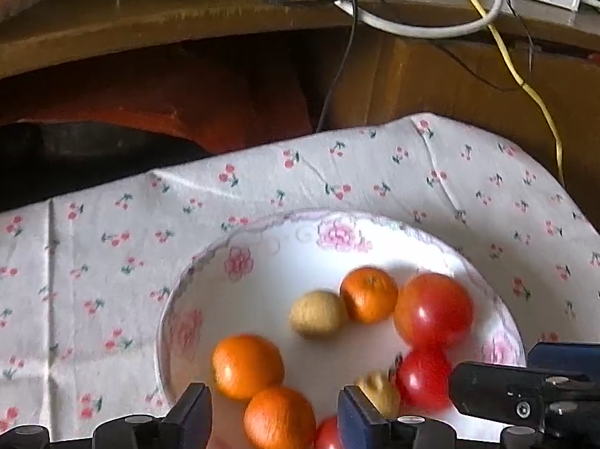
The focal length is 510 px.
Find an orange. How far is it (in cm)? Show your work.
Position in the image: (247, 362)
Edge pixels: (213, 374), (281, 357)
Span in pixels = sqrt((281 - 213)^2 + (374 - 357)^2) = 70 px
Physical span ≈ 3.2 cm
Depth = focal length * physical span / span in pixels = 510 * 3.2 / 70 = 23.3 cm
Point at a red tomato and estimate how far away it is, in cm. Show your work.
Position in the image: (434, 310)
Edge pixels: (433, 273), (433, 345)
Span in pixels = 345 - 273 = 72 px
Physical span ≈ 3.7 cm
Depth = focal length * physical span / span in pixels = 510 * 3.7 / 72 = 26.2 cm
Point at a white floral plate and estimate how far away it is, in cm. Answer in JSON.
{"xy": [243, 283], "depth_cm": 28.1}
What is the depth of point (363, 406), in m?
0.124
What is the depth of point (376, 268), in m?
0.275
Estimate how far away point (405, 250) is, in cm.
29.2
